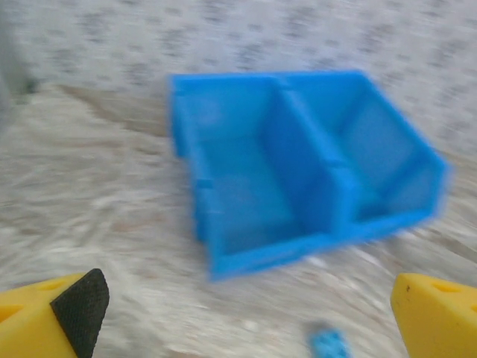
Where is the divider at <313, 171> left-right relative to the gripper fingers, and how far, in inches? 3.1 inches right
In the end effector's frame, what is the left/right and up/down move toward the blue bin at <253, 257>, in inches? 0.3 inches right, 5.1 inches down
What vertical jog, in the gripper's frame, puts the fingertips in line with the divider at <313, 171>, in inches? 2.7 inches down
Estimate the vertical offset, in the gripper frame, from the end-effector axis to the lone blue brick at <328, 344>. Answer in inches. 8.3 inches down
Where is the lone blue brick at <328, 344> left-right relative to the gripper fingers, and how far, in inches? 3.4 inches right
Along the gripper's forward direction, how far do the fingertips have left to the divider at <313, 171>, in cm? ~24.5 centimetres
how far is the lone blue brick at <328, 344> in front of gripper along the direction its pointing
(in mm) ~128 millimetres
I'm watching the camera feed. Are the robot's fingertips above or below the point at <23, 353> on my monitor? Above
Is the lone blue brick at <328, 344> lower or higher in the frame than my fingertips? Lower
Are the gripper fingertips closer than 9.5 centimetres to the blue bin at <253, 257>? No
